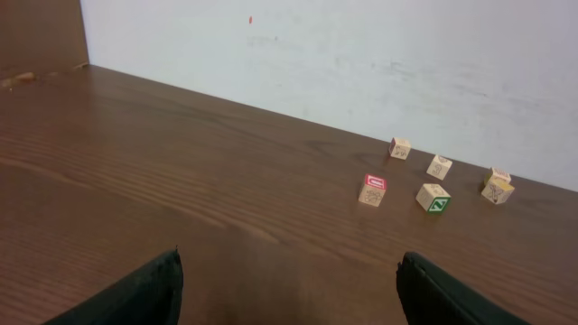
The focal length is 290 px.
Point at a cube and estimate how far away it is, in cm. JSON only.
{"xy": [432, 198], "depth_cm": 41.8}
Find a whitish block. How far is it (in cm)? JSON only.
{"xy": [440, 165], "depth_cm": 51.5}
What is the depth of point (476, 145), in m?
0.581
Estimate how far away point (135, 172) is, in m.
0.372
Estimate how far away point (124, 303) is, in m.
0.064
